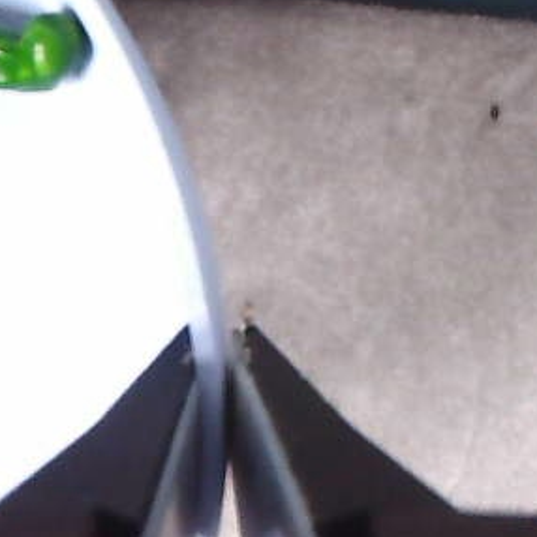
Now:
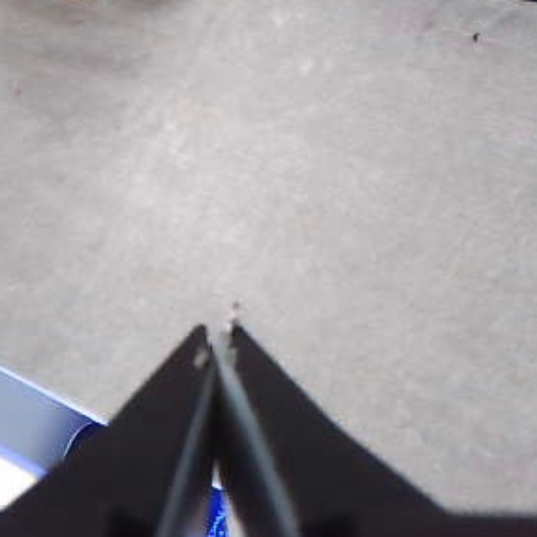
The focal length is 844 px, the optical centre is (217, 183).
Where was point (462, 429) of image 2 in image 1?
out of view
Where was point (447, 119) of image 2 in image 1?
[471, 280]
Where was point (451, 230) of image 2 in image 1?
[513, 497]
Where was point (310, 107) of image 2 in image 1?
[239, 275]
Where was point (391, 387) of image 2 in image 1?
out of view
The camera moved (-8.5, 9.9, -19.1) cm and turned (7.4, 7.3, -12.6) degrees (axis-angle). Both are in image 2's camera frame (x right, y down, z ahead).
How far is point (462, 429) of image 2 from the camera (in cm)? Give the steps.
In image 1: out of view, so can't triangulate
Estimated depth ≈ 38.0 cm
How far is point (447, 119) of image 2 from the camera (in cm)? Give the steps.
In image 1: (471, 280)
Lens distortion: small
Corrected for the turn = (471, 280) rotated by (-7.4, -7.3, 12.6) degrees = (325, 430)
Parallax in y = 430 − 119 = 311 px
Pixels from centre = 430 − 183 = 247 px
Depth = (focal length × move down − pixels from centre × move ahead) / parallax = (844 × 9.9 − 247 × (-19.1)) / 311 = (8355.6 − (-4717.7)) / 311 = 13073.3 / 311 = 42.0 cm
